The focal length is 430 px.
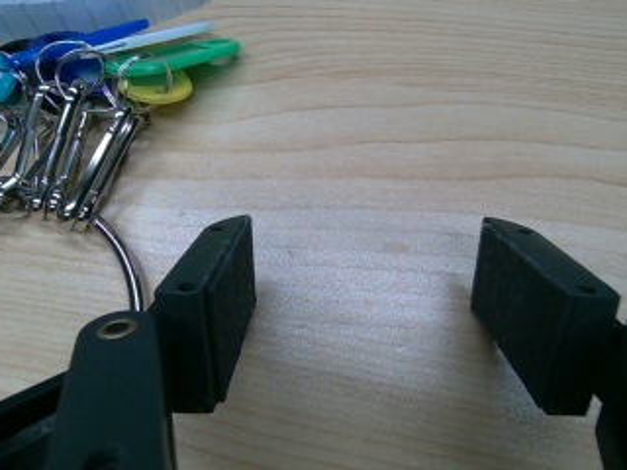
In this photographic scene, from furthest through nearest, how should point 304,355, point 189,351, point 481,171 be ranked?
point 481,171
point 304,355
point 189,351

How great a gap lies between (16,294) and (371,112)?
113mm

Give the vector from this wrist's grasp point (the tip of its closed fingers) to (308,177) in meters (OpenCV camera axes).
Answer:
(-0.015, -0.024, 0.015)

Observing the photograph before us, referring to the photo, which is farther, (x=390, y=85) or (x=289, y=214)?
(x=390, y=85)

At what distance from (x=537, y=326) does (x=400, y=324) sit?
3.8 cm

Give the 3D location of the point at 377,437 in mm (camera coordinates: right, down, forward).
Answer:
(14, 44, 93)

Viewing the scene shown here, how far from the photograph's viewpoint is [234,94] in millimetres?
144

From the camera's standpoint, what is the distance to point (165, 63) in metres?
0.14

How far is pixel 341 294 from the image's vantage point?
0.11 meters

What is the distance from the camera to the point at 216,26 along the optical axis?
16.2cm

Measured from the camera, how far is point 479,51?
152 millimetres

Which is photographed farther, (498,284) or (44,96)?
(44,96)

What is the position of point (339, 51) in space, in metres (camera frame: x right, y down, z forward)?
(0.010, -0.066, 0.153)

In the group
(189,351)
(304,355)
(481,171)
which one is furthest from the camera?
(481,171)

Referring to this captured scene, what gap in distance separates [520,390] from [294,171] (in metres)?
0.08

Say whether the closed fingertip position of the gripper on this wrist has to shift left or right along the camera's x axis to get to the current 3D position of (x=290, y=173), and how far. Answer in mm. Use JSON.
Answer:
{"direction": "left", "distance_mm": 20}

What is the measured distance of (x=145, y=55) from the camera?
13.8 cm

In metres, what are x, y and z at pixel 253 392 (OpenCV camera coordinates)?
(-0.014, 0.036, 0.098)

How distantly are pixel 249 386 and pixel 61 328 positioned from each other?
49 millimetres

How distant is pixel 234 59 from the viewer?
0.500 feet

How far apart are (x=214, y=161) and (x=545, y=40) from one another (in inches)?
5.09

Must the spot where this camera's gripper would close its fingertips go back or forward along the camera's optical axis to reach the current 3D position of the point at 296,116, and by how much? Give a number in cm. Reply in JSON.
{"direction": "forward", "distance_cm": 2.7}

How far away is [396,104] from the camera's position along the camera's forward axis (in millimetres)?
140

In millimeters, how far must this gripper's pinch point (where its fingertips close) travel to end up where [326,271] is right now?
10

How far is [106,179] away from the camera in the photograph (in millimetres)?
122

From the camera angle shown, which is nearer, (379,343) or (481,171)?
(379,343)

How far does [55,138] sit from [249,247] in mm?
75
